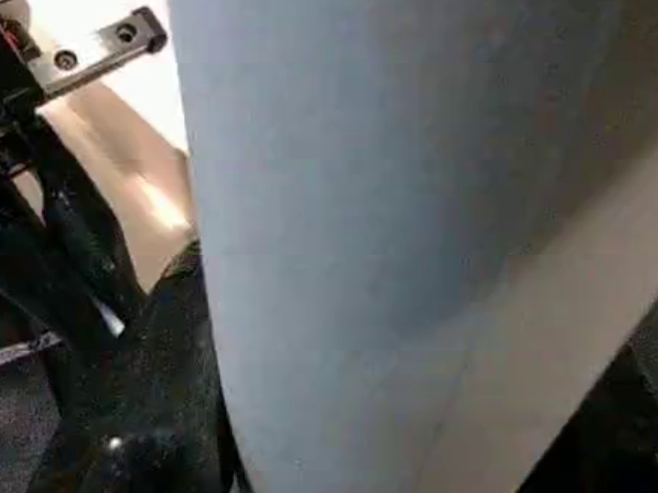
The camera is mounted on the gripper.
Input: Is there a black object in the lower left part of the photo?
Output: Yes, there is a shiny black object in the lower left.
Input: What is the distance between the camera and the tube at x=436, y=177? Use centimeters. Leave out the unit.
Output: 4.6
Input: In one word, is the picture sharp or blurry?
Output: Blurry
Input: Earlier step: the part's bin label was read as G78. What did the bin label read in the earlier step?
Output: G78
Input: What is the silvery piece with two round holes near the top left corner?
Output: It is a small metal bar or bracket with screw holes.
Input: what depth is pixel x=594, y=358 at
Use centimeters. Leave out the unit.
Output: 6.4
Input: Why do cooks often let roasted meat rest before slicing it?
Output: Resting helps the meat hold on to more of its juices when it is cut.
